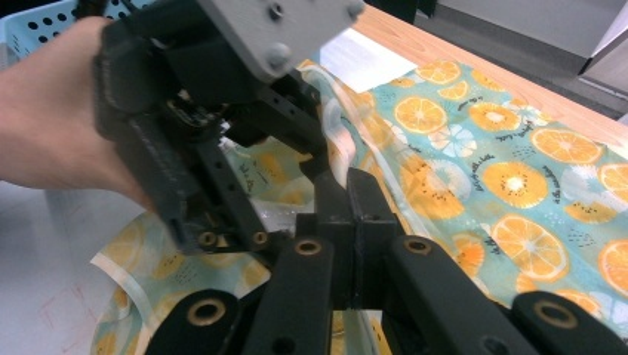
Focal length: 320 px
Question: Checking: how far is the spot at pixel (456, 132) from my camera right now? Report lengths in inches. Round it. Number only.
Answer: 12

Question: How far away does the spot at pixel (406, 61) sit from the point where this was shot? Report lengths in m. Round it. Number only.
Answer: 0.39

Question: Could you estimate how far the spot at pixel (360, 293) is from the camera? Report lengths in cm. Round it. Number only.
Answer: 8

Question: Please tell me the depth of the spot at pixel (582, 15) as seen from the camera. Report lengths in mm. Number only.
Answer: 1233

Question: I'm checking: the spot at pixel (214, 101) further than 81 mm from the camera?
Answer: yep

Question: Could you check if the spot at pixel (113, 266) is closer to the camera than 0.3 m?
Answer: yep

